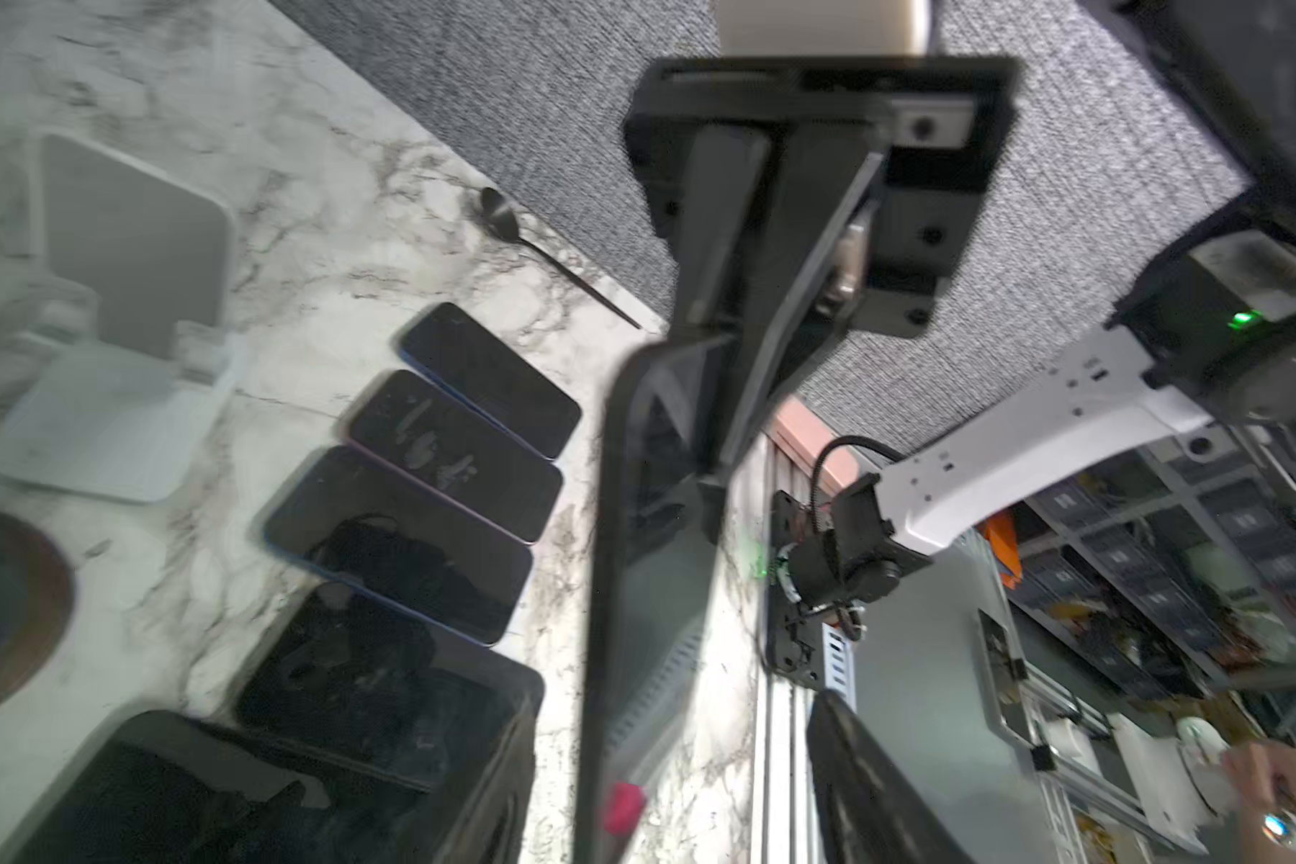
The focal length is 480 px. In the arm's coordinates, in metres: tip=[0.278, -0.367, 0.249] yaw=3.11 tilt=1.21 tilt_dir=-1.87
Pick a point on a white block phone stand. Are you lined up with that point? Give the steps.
White block phone stand: pixel (110, 424)
Going straight down, the gripper lands at: (398, 803)
Gap right in the picture ≈ -0.183 m
Gap up in the picture ≈ 0.145 m
Picture right, in the arm's axes = (cos(yaw), sin(yaw)) = (cos(3.11), sin(3.11)) = (-1.000, 0.032)
Picture up, in the arm's axes = (-sin(yaw), cos(yaw)) = (-0.032, -1.000)
Move = gap right * picture right + gap up * picture up = -0.183 * (-1.000, 0.032) + 0.145 * (-0.032, -1.000) = (0.178, -0.151) m
New position = tip + move = (0.278, -0.367) + (0.178, -0.151) = (0.456, -0.518) m
Distance to move = sqrt(0.178^2 + (-0.151)^2) = 0.233 m
Lined up (within 0.02 m)? 0.233 >= 0.02, so no
